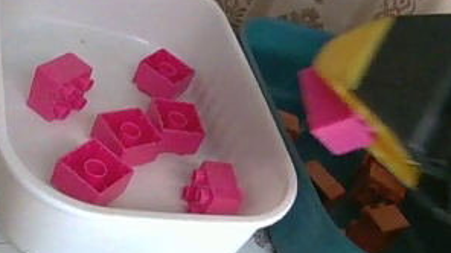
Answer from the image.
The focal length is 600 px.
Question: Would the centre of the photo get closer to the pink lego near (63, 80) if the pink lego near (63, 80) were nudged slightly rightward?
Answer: Yes

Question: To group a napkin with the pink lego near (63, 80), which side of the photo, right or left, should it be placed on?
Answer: Left

